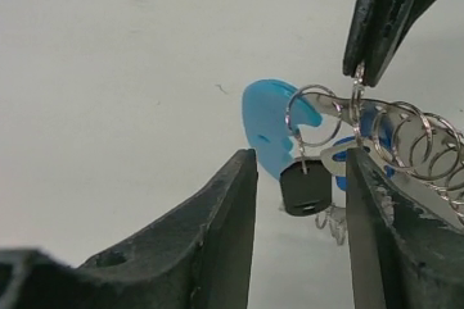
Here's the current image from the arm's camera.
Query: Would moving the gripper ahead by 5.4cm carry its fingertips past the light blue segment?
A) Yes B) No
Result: A
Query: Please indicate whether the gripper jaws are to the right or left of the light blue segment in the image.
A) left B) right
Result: B
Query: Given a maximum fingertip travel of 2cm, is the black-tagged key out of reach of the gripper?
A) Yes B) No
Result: A
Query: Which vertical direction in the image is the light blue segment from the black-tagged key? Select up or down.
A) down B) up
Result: B
